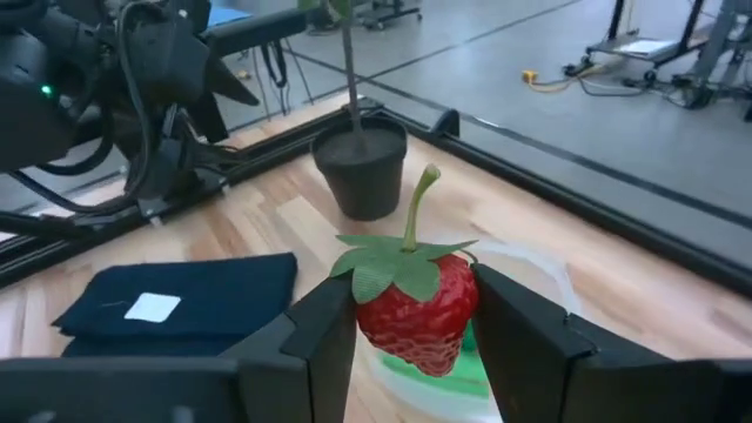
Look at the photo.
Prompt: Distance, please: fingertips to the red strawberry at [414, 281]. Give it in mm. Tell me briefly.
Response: The red strawberry at [414, 281] lies roughly 16 mm from the fingertips.

